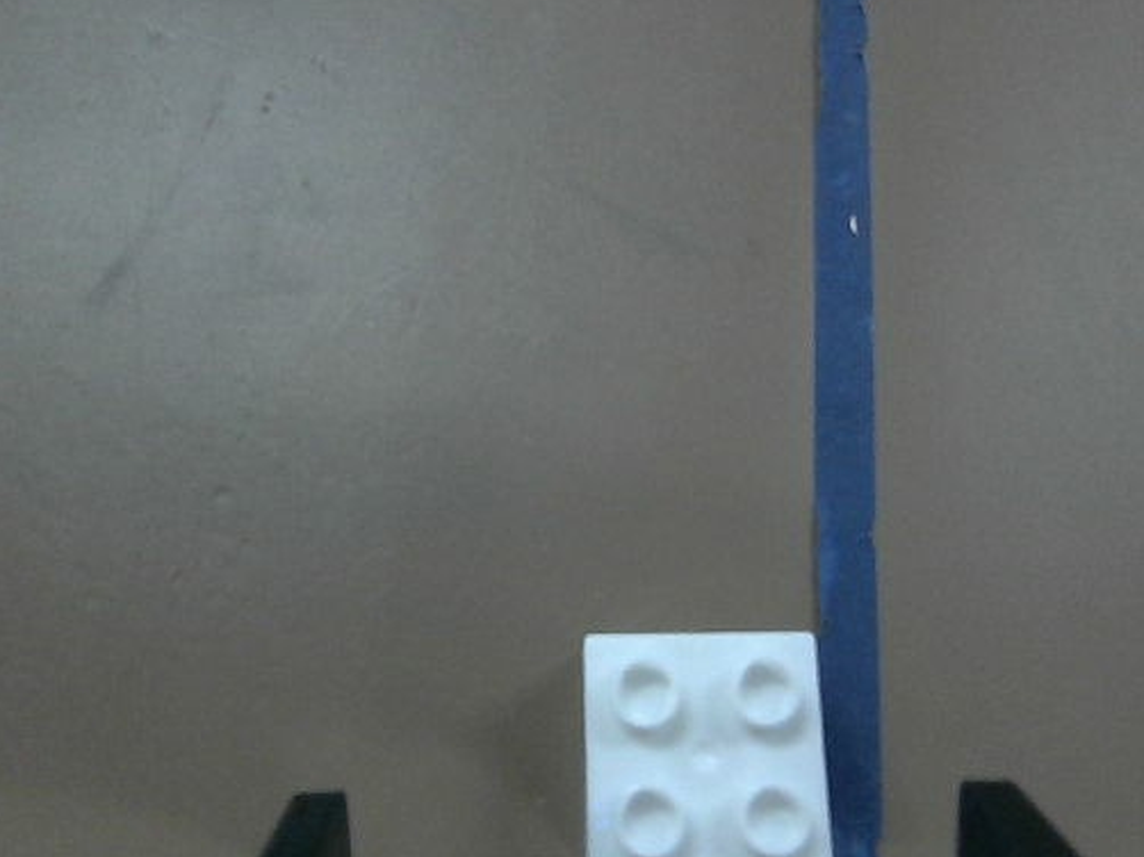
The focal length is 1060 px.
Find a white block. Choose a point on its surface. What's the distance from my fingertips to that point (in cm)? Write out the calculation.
Where the fingertips would meet: at (647, 819), depth ≈ 16.0 cm
White block: at (705, 723), depth ≈ 14.0 cm
Forward = object depth - fingertip depth = 14.0 - 16.0 = -2.0 cm
Right of the fingertips ≈ 0.6 cm
Down from the fingertips ≈ -2.0 cm
Distance = √(forward² + right² + down²) = √((-2.0)² + 0.6² + (-2.0)²) = 2.9 cm
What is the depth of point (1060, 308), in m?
0.180
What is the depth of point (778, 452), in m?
0.173
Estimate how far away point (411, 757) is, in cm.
15.9
